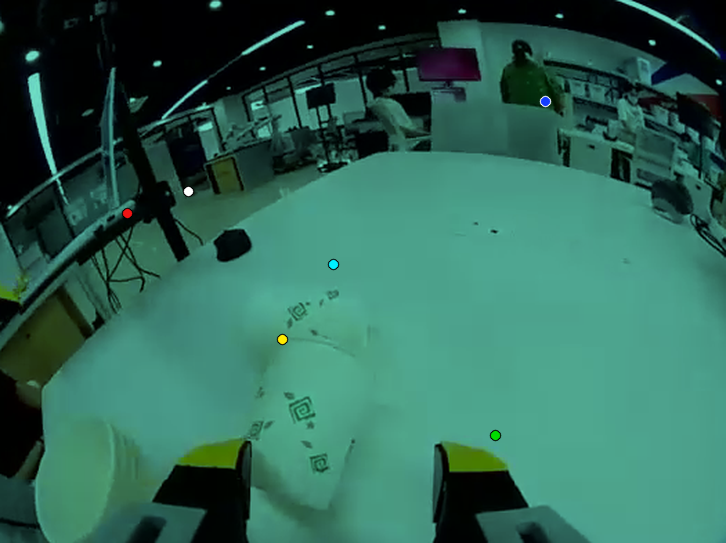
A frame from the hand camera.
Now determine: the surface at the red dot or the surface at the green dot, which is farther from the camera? The surface at the red dot.
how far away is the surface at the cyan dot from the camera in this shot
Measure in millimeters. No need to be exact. 361 mm.
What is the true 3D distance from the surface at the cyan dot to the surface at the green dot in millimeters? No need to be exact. 268 mm.
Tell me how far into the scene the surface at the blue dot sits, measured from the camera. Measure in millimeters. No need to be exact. 1535 mm.
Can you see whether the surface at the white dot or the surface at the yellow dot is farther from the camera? The surface at the white dot.
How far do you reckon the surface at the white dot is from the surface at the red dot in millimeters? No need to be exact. 5919 mm.
